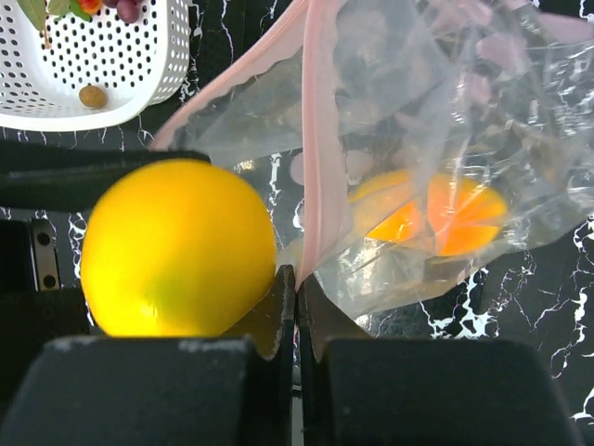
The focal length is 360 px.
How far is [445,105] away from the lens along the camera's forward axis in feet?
1.029

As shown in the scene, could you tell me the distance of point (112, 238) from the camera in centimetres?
11.0

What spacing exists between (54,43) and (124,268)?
415 millimetres

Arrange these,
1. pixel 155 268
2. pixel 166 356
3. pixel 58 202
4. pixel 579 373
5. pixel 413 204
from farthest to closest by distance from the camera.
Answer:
1. pixel 579 373
2. pixel 413 204
3. pixel 58 202
4. pixel 155 268
5. pixel 166 356

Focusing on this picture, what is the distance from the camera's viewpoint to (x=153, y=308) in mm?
106

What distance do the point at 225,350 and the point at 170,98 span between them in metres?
0.403

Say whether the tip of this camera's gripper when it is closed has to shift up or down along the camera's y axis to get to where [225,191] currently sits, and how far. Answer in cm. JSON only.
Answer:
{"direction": "up", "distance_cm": 3.1}

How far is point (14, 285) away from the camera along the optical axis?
6.30 inches

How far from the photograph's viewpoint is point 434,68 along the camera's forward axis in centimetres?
31.2

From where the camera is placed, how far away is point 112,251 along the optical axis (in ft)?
0.357

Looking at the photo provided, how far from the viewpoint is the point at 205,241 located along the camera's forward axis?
113 mm

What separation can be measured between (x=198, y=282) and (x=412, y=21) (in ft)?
1.003

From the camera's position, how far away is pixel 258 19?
0.350 m

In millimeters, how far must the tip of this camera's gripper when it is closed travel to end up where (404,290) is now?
256

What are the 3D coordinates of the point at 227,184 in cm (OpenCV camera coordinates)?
(-2.6, -1.5, 12.8)

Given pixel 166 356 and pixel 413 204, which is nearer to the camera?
pixel 166 356

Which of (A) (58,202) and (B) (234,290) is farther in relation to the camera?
(A) (58,202)

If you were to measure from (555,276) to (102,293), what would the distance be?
393mm

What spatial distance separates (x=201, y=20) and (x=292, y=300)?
0.353 metres

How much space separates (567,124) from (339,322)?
0.340 metres

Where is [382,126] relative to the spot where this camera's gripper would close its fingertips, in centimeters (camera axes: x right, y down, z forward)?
(6.9, -10.1, 14.7)

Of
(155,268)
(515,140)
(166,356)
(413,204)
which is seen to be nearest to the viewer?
(166,356)

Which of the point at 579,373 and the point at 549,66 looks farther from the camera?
the point at 579,373

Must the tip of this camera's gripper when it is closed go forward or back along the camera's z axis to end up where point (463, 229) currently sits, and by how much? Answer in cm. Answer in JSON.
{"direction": "forward", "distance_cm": 16.6}

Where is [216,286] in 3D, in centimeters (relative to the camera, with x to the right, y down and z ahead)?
(-2.6, 1.9, 11.3)

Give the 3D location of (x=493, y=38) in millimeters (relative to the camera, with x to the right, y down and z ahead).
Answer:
(165, -162, 308)

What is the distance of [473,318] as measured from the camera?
14.81 inches
